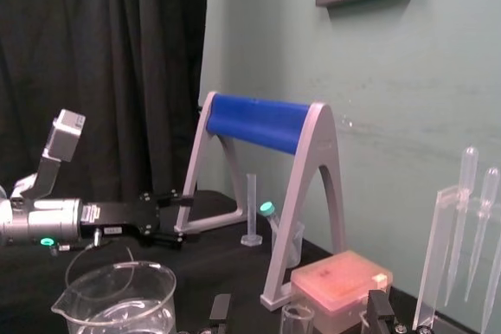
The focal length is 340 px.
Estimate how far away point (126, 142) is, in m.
1.042
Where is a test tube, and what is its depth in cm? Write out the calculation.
Location: (251, 239)
Endpoints: (251, 174), (251, 246)
Span in pixels = 246 - 174 = 72 px
Real span ~ 13.8 cm
Distance = focal length * real span / span in pixels = 340 * 13.8 / 72 = 65.2 cm
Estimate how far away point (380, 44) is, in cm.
77.5
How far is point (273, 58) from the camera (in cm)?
108.4
